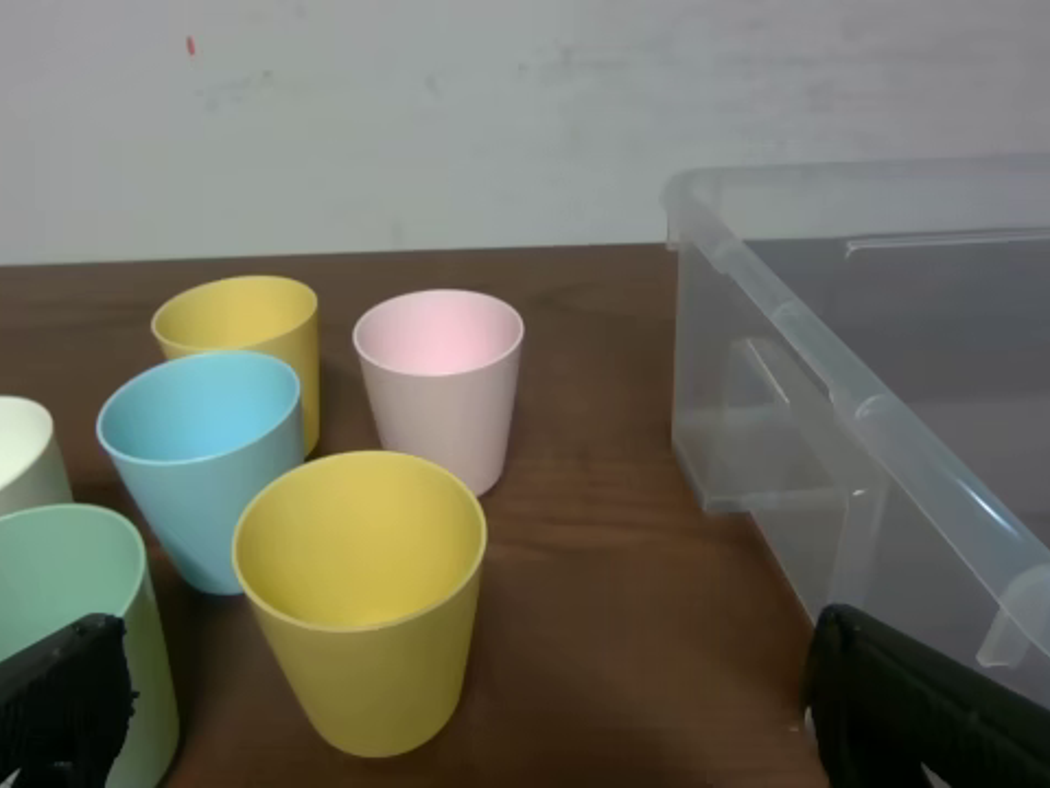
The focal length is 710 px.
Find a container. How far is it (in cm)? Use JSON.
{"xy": [922, 320], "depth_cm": 37.1}
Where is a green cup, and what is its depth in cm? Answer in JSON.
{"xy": [47, 568], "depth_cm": 23.3}
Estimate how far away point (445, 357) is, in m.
0.360
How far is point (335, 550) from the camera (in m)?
0.252
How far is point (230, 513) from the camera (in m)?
0.271
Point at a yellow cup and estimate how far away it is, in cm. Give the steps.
Pixel: (364, 528)
Edge pixels: (317, 460), (447, 720)
Apparent span = √((447 − 317)² + (720 − 460)²) = 291 px
Physical span ≈ 9.8 cm
Distance from the camera = focal length × physical span / apparent span = 710 × 9.8 / 291 = 23.9 cm
